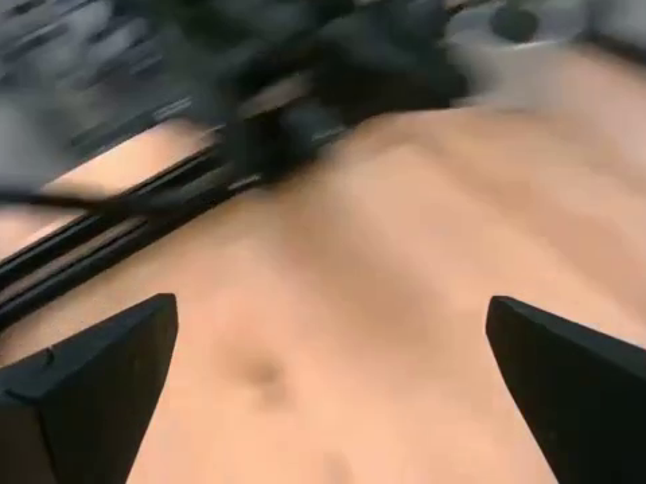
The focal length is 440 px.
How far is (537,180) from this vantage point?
424 millimetres

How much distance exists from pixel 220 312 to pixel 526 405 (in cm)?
32.8

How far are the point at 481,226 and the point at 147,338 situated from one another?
366mm

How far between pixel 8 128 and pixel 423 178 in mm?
2392

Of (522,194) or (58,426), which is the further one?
(522,194)

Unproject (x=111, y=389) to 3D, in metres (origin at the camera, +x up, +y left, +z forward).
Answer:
(-0.026, 0.037, 0.073)

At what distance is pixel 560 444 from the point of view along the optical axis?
8.6 cm

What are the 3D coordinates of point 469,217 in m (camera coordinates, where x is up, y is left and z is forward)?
(0.023, -0.134, 0.412)

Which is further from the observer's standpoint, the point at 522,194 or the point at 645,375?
the point at 522,194

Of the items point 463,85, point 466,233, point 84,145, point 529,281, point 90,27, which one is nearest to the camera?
point 463,85

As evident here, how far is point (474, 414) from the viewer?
31.4 centimetres

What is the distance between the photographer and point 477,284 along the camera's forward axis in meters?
0.37

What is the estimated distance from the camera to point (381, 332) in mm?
359

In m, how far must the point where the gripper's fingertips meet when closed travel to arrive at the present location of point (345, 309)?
0.27

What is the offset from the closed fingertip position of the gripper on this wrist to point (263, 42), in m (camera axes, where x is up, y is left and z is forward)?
(0.133, 0.039, 0.139)

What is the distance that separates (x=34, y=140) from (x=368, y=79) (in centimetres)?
223.3

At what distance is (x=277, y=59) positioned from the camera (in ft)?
0.80

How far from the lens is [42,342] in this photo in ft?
1.32

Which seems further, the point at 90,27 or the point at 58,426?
the point at 90,27

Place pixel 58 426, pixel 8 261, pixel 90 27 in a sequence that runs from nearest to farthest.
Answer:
pixel 58 426 → pixel 8 261 → pixel 90 27

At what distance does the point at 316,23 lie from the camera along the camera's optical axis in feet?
0.83

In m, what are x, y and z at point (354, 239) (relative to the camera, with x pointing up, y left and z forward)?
(0.002, -0.029, 0.416)

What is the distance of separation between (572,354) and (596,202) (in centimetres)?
38.0

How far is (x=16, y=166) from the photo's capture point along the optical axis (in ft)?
6.13

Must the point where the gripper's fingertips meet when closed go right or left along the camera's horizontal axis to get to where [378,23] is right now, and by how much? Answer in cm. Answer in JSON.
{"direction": "right", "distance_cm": 2.9}

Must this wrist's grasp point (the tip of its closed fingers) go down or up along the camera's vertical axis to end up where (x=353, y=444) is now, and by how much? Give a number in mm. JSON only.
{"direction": "down", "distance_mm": 127}

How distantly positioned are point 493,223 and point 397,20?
0.21m
